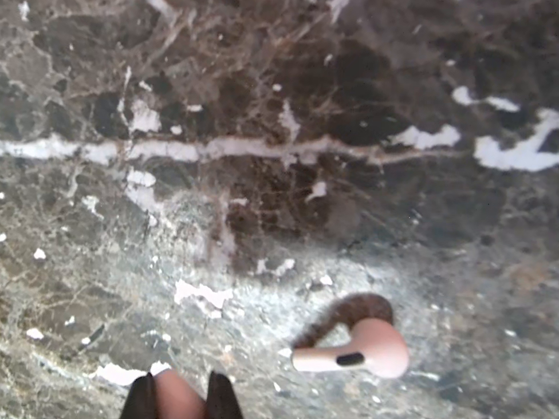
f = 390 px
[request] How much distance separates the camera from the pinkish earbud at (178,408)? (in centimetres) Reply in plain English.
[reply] It's roughly 8.9 cm from the lens.
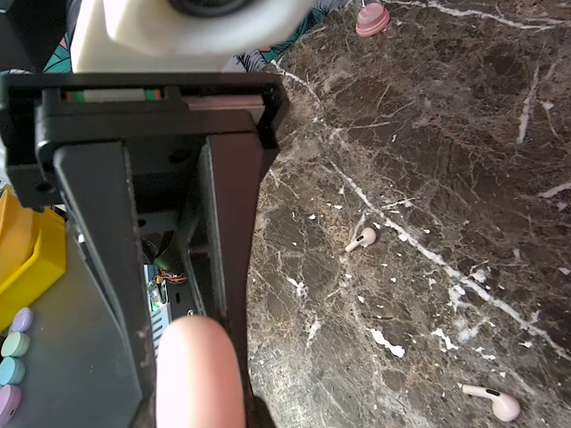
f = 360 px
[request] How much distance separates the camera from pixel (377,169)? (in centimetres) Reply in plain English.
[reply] It's roughly 44.0 cm from the lens.
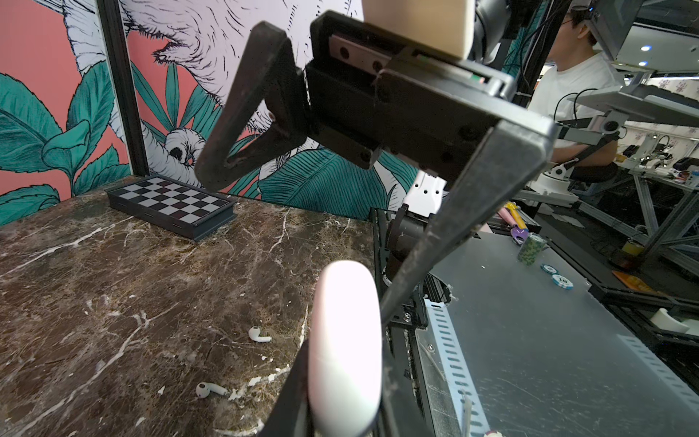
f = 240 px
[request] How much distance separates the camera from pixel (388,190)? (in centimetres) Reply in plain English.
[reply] It's roughly 73.8 cm from the lens.
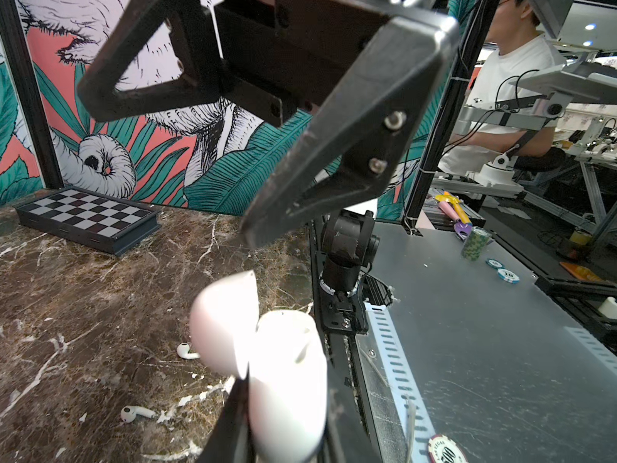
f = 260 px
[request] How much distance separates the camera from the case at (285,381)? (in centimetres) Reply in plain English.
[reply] It's roughly 6.3 cm from the lens.
